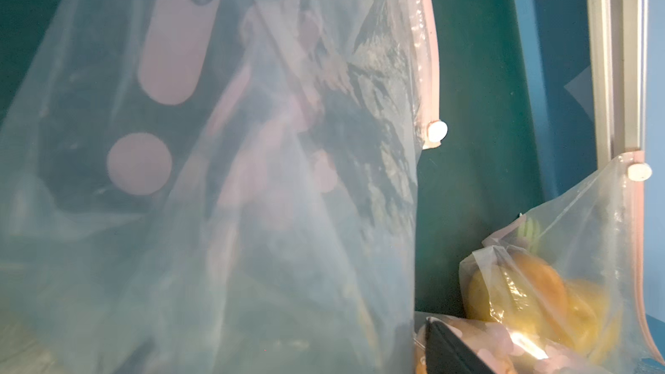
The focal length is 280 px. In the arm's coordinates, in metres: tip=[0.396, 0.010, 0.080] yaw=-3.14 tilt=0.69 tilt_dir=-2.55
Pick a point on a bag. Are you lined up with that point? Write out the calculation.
Bag: pixel (552, 280)
Where the gripper would land, going straight down: (234, 254)
Error right in the picture ≈ 0.273 m
Error up in the picture ≈ -0.066 m
Picture right, in the arm's axes = (cos(yaw), sin(yaw)) = (cos(-3.14), sin(-3.14)) = (-1.000, -0.002)
Picture up, in the arm's axes = (-sin(yaw), cos(yaw)) = (0.002, -1.000)
Move = error right × picture right + error up × picture up = 0.273 × (-1.000, -0.002) + (-0.066) × (0.002, -1.000) = (-0.273, 0.065) m
Goal = tip + move = (0.396, 0.010) + (-0.273, 0.065) = (0.123, 0.075) m
Distance to move = √((-0.273)² + 0.065²) = 0.281 m
Lined up (within 0.02 m)? 0.281 ≥ 0.02, so no
